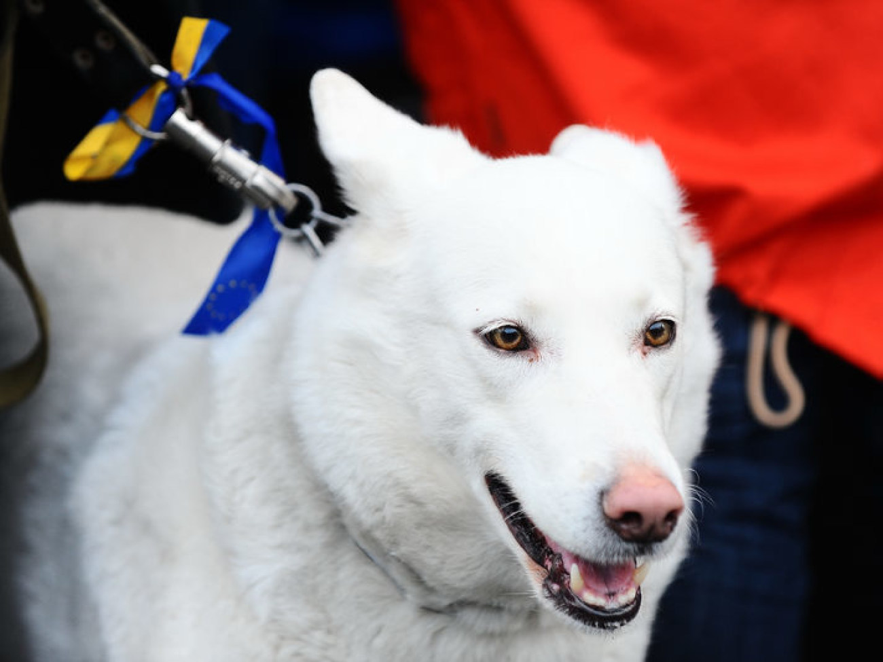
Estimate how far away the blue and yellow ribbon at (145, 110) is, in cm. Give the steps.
Opposite edges: (222, 23), (90, 181)
True size: about 10.3 cm
Apparent size = sqrt((222 - 90)^2 + (181 - 23)^2) = 206 px
Focal length: about 3890 px
Depth = focal length * true size / apparent size = 3890 * 10.3 / 206 = 194.5 cm
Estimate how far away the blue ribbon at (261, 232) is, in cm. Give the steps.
Opposite edges: (218, 74), (208, 335)
True size: about 13.1 cm
Apparent size = sqrt((218 - 208)^2 + (335 - 74)^2) = 261 px
Depth = focal length * true size / apparent size = 3890 * 13.1 / 261 = 195.2 cm
